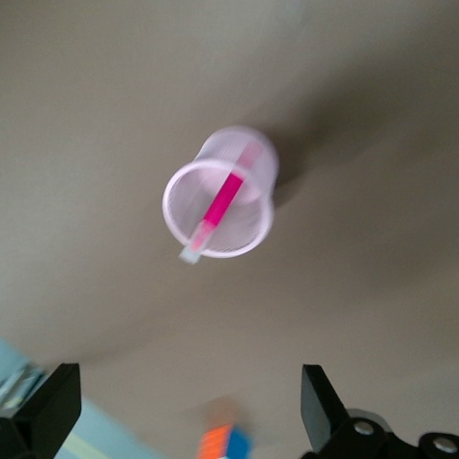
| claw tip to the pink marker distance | 20.7 centimeters. |
